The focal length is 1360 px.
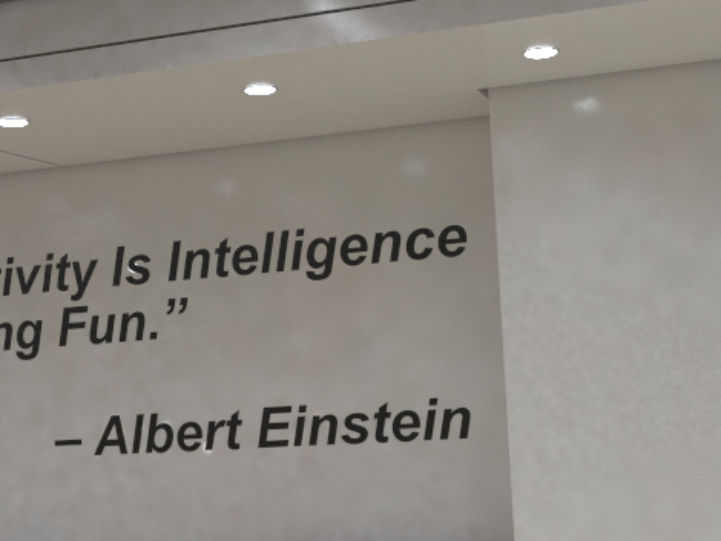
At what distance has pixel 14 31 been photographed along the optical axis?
25.8 feet

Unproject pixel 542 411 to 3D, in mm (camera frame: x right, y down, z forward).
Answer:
(1118, 867, 8302)

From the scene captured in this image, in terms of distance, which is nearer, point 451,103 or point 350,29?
point 350,29

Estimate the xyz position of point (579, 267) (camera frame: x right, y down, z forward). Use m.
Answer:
(1.33, -0.02, 8.29)

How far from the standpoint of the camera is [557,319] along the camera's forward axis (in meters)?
8.31

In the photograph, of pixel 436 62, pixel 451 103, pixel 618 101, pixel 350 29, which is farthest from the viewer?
pixel 451 103

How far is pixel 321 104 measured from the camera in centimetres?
872

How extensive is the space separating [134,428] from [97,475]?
0.48 m

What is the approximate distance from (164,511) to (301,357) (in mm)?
1577

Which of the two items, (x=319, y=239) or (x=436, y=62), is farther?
(x=319, y=239)

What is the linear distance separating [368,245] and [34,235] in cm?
270

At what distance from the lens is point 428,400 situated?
9.42 m

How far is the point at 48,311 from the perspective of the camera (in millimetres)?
10439

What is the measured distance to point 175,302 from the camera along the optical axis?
10.1 m

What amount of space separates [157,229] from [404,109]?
89.1 inches

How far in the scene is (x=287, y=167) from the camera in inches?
389

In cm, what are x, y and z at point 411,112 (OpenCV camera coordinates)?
(34, -104, 911)

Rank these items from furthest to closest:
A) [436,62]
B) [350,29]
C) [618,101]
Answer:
[618,101], [436,62], [350,29]

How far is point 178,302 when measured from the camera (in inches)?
397

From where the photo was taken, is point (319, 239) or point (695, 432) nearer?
point (695, 432)

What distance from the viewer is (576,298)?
8286 millimetres

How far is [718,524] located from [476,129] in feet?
10.4

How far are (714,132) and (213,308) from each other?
12.6 feet
